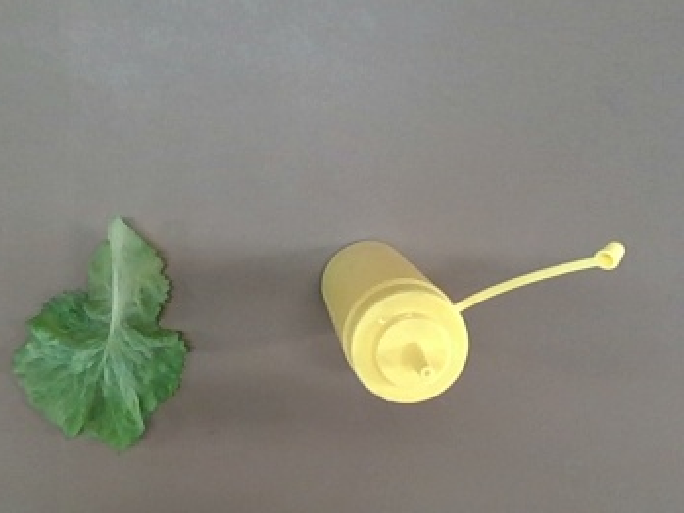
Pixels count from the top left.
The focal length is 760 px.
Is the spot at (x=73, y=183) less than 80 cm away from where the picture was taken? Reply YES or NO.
YES
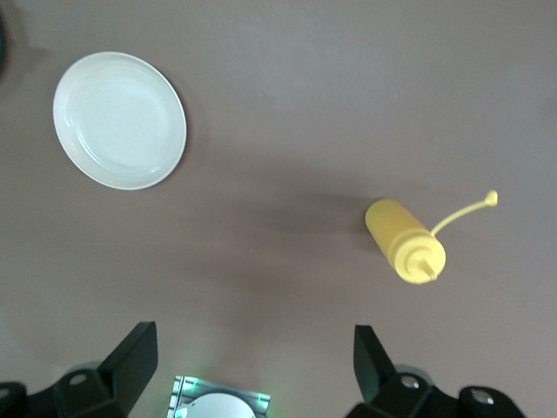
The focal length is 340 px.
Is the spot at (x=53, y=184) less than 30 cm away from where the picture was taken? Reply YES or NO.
NO
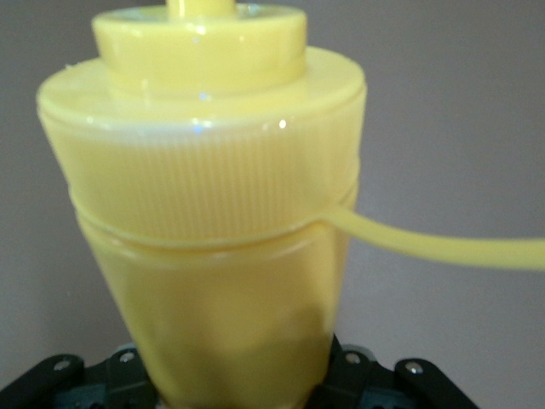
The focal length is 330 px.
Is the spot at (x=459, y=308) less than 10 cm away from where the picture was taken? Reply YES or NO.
NO
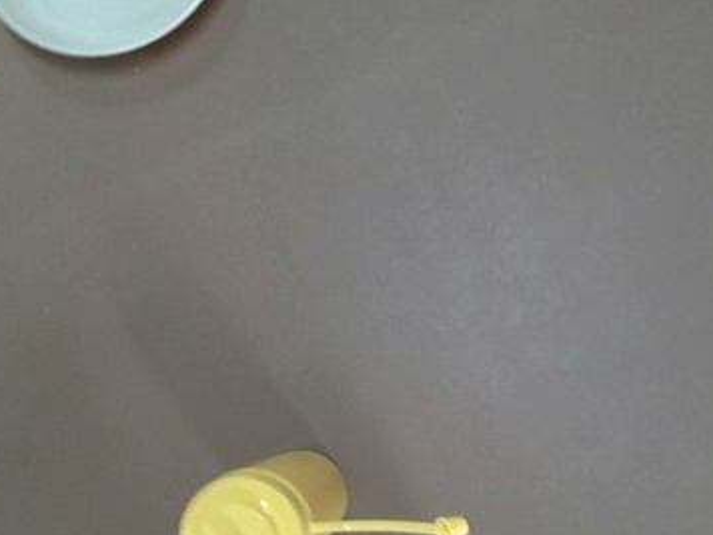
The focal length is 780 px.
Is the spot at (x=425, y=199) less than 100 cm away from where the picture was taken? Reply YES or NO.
YES
